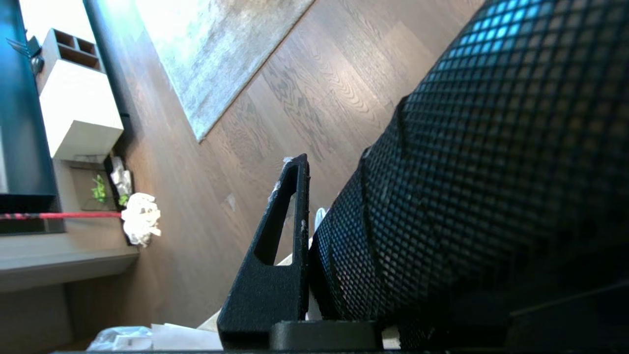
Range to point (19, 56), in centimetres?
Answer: 263 cm.
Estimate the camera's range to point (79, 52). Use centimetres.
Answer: 253 cm.
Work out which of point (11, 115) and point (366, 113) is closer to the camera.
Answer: Point (366, 113).
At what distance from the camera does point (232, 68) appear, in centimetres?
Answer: 185 cm.
